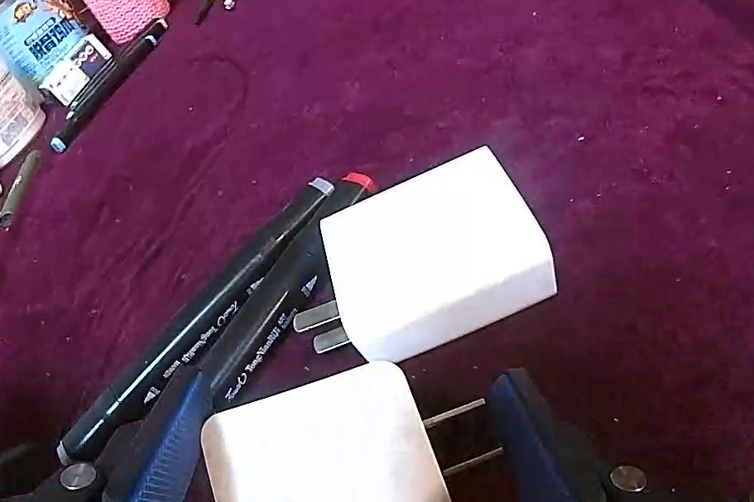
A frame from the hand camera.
Suppose the wrist-camera picture is spun 180 degrees. Of the smaller charger at column 328, row 477 or the larger charger at column 440, row 258, which ends up closer to the image's bottom?
the larger charger
Cropping away the upper part of the picture bit by bit, which of the smaller charger at column 328, row 477 or the larger charger at column 440, row 258 is the last to remain?
the smaller charger
